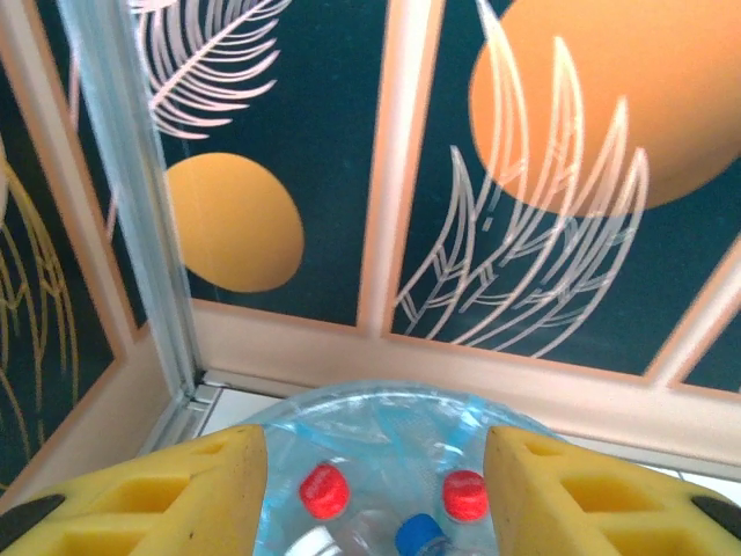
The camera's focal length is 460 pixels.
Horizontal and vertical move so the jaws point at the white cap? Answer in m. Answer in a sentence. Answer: That's 0.036 metres left and 0.194 metres down.
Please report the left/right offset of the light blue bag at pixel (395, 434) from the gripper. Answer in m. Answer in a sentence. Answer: It's 0.015 metres right.
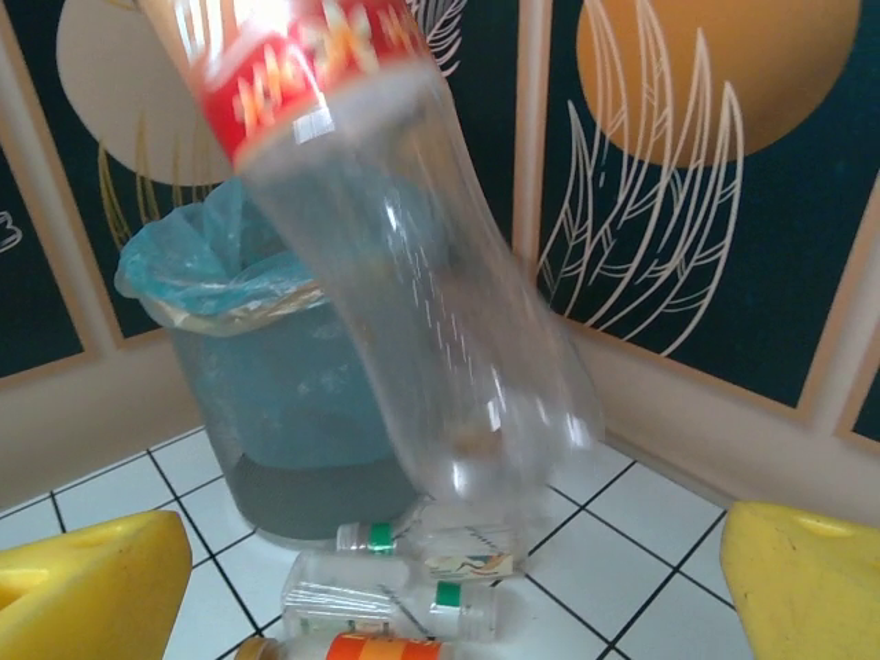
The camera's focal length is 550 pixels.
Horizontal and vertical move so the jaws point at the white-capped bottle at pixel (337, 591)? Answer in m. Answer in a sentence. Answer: That's 0.082 metres left and 0.294 metres down.
